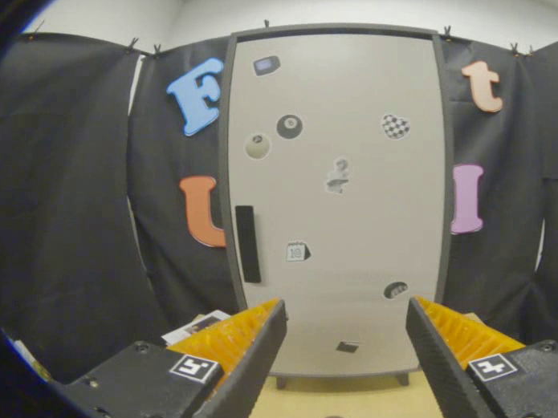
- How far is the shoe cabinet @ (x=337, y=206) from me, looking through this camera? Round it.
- The depth is 40 centimetres.
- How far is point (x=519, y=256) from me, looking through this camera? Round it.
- The depth is 80 centimetres.
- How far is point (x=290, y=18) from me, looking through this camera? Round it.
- The depth is 90 centimetres.
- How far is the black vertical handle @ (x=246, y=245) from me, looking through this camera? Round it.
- The depth is 44 centimetres.
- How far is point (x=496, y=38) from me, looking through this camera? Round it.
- The depth is 67 centimetres.
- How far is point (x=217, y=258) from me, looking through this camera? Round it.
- The depth is 100 centimetres.
